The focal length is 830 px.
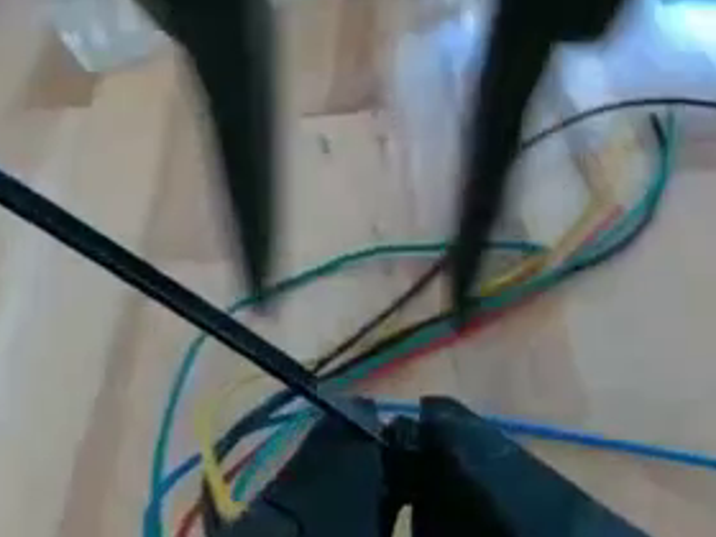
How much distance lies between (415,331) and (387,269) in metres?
0.03

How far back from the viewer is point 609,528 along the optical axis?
0.230 ft

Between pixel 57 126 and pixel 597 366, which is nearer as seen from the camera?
pixel 597 366

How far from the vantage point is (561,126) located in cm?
32.5

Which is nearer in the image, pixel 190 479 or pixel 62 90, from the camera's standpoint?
pixel 190 479

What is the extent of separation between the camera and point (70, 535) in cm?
21.3

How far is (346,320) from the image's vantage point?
0.26m

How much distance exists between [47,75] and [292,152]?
0.14 metres

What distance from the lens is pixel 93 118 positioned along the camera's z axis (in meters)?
0.36

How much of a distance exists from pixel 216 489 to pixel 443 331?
0.08 metres

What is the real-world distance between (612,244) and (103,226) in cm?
18.0

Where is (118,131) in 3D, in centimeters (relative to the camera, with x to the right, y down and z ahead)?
(-10.2, -5.8, 34.9)

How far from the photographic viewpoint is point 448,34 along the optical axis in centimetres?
38.9

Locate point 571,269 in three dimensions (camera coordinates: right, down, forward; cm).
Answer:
(6.9, 0.1, 27.2)

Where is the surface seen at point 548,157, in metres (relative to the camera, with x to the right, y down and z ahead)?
(0.071, -0.041, 0.316)

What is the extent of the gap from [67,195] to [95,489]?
0.453 ft

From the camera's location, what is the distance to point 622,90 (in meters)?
0.34

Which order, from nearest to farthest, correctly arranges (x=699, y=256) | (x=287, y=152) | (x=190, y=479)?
(x=190, y=479) < (x=699, y=256) < (x=287, y=152)

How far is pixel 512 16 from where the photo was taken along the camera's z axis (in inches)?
6.07

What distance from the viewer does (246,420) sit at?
0.24 metres

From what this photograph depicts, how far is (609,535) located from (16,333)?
0.24 metres

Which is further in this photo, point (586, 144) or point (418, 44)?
point (418, 44)

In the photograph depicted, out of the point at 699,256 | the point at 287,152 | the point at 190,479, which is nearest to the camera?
the point at 190,479
